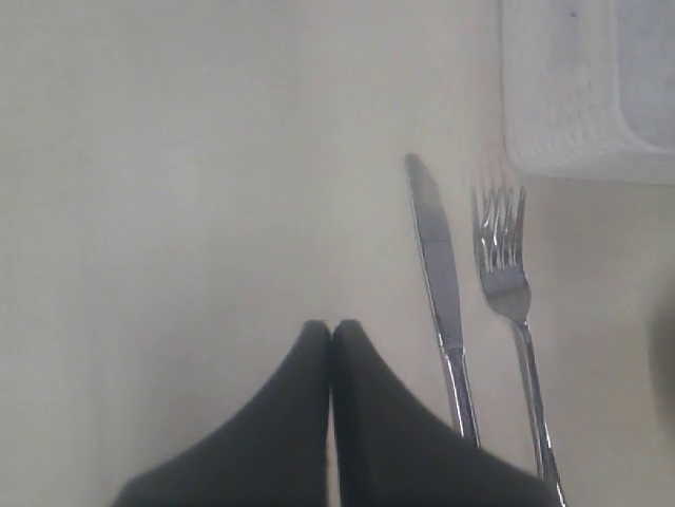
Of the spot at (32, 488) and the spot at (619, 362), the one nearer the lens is the spot at (32, 488).
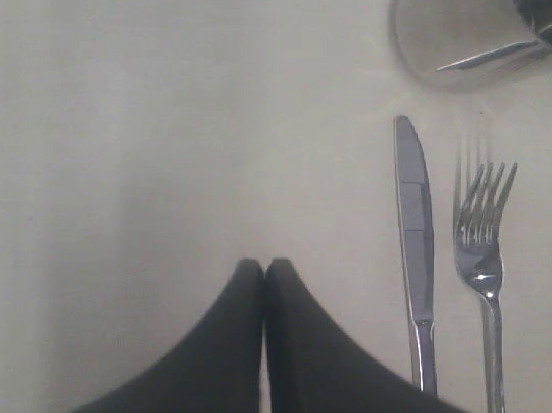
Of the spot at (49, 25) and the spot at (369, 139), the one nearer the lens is the spot at (49, 25).
